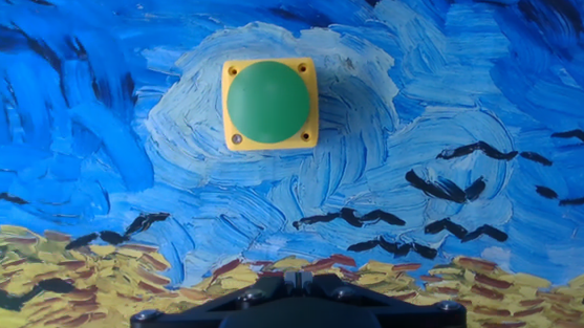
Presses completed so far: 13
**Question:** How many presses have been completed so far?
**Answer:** So far, 13 presses have been completed.

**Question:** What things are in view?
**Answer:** Green and yellow button, painted or printed surface, black gripper

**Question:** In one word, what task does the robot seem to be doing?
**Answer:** Pressing

**Question:** depth of point 548,178
**Answer:** 422 millimeters.

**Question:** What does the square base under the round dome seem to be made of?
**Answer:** It seems to be made of plastic.

**Question:** 300 millimeters — is point 286,221 closer than that to the camera? Return a boolean.
**Answer:** False

**Question:** Where along the depth axis is the button at pixel 271,103, counting from the camera?
**Answer:** 340 millimeters.

